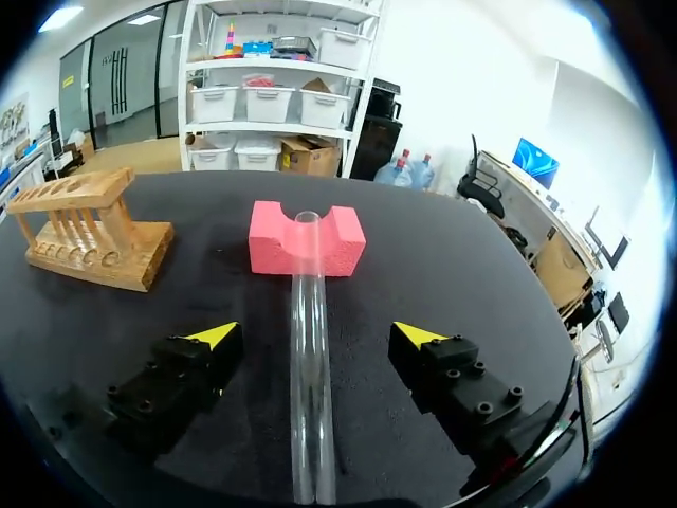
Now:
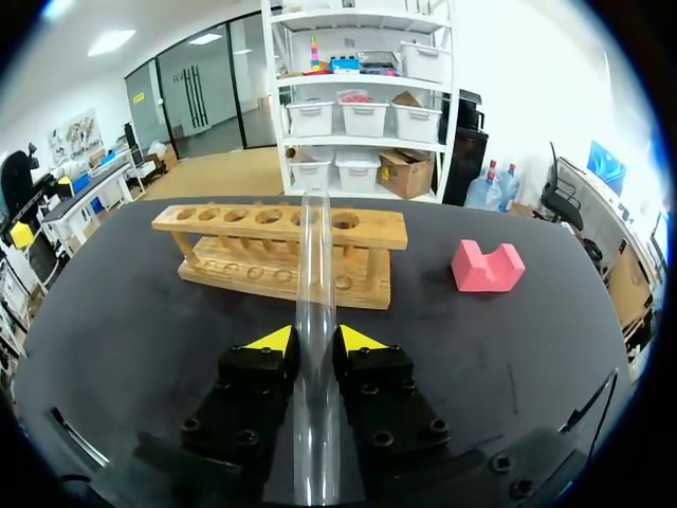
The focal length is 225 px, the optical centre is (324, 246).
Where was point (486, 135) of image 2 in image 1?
[399, 124]
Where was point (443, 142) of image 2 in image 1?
[350, 128]
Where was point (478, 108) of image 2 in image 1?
[396, 98]
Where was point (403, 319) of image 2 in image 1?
[164, 306]
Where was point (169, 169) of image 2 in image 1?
[86, 161]
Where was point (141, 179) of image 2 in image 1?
[58, 171]
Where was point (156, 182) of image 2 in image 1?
[72, 175]
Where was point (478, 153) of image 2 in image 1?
[390, 142]
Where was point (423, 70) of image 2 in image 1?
[338, 56]
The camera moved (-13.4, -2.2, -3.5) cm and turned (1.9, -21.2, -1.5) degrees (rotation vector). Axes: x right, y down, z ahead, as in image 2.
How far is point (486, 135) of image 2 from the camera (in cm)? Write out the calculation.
Match in image 1: (399, 124)
Lens distortion: too large to triangulate
Depth ~ 117.1 cm
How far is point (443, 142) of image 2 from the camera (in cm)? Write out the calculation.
Match in image 1: (350, 128)
Lens distortion: too large to triangulate
Depth ~ 123.6 cm
